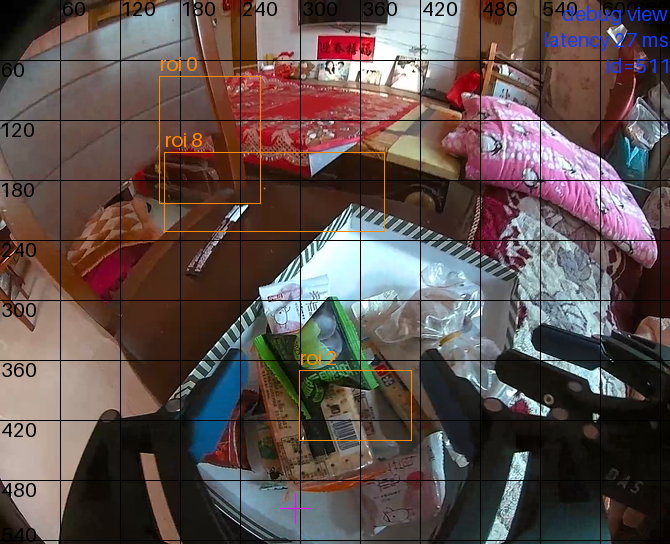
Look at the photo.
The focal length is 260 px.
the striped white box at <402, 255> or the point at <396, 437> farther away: striped white box at <402, 255>
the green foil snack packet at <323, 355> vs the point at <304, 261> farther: point at <304, 261>
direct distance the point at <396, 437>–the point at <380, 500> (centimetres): 6
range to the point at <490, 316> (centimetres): 25
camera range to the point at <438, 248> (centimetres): 28
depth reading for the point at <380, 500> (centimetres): 12
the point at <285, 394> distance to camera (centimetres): 15
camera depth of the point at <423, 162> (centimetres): 48
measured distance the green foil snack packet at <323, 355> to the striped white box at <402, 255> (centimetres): 20
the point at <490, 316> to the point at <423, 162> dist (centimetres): 37
